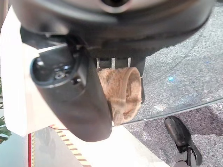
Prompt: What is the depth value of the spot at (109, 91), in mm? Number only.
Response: 91

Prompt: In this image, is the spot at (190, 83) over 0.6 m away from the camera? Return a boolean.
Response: False

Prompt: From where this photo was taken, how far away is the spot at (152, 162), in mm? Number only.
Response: 525

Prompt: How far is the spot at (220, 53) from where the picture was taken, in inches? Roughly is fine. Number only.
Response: 14

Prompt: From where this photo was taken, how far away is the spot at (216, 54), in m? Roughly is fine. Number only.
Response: 0.37

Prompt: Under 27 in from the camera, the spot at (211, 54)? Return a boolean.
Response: True

